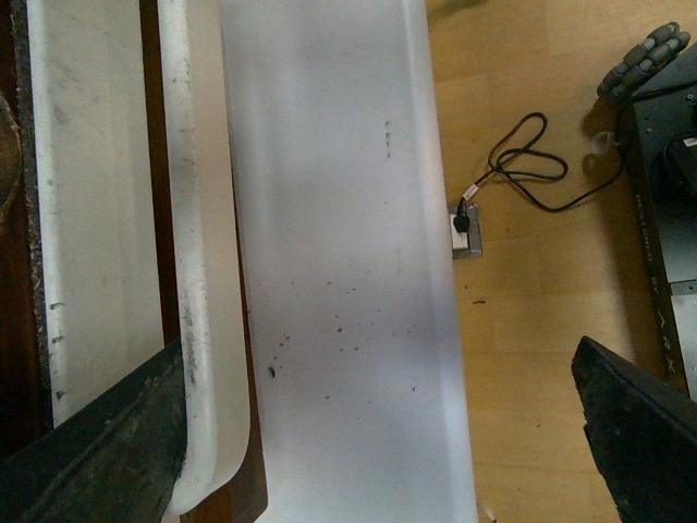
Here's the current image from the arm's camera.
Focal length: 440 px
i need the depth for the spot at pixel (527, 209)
The spot at pixel (527, 209) sits about 91.7 cm away.
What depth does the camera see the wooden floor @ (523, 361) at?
Its depth is about 92.5 cm.
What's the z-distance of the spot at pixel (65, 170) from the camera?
It's roughly 8.8 cm from the lens.
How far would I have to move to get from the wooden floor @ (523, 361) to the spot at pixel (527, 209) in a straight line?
32.2 cm or so.
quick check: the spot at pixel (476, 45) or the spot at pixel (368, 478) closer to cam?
the spot at pixel (368, 478)
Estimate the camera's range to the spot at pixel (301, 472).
The camera is 26.7 cm from the spot at pixel (301, 472).
